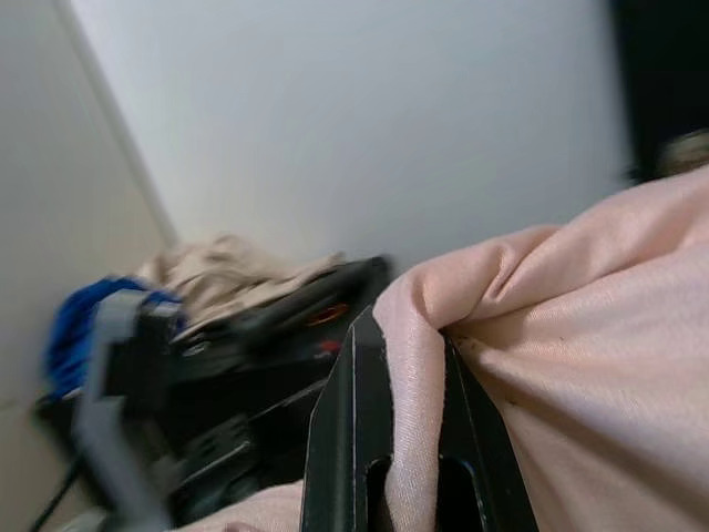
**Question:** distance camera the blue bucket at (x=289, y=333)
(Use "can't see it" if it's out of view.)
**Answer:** can't see it

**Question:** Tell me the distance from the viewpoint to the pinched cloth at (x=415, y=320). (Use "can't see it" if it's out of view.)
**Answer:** 3.1 inches

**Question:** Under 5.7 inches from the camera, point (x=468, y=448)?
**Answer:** yes

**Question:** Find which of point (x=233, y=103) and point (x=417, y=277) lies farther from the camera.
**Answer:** point (x=233, y=103)

